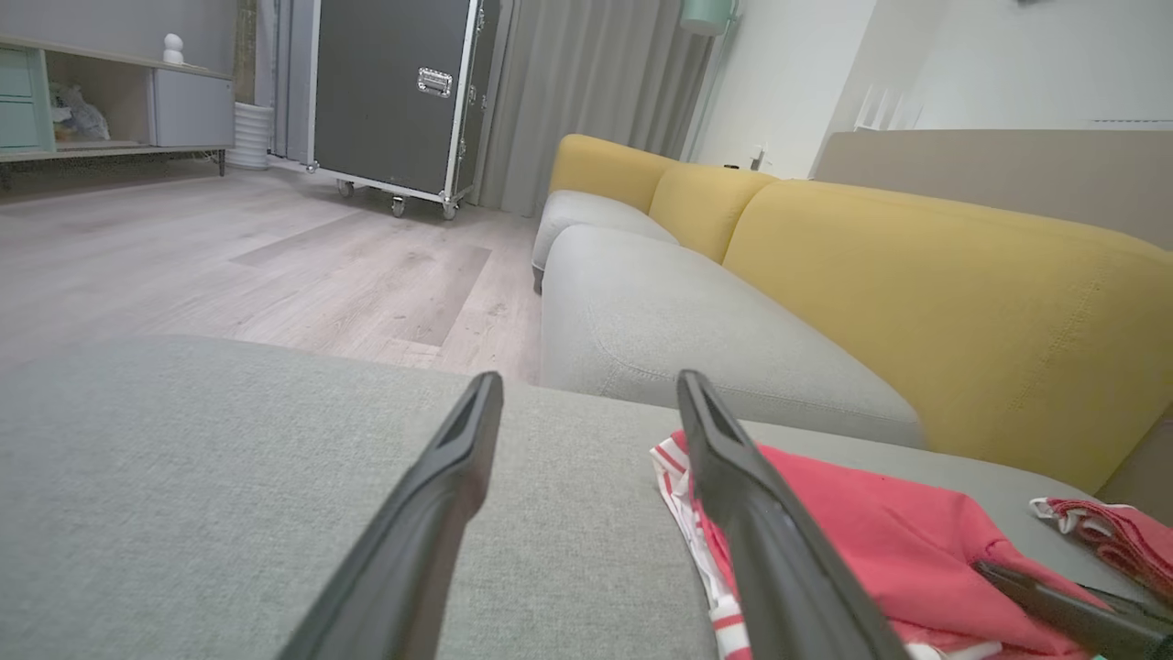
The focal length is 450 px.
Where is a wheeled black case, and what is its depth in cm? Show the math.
Location: (394, 92)
Opposite edges: (315, 99), (465, 110)
Span in pixels = √((465 - 315)² + (110 - 99)²) = 150 px
Real span ≈ 70.9 cm
Distance = focal length × real span / span in pixels = 450 × 70.9 / 150 = 212.7 cm
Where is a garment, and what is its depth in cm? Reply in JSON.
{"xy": [871, 541], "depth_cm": 22.9}
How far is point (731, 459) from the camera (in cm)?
7.4
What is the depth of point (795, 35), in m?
2.013
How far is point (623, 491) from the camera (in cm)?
27.3
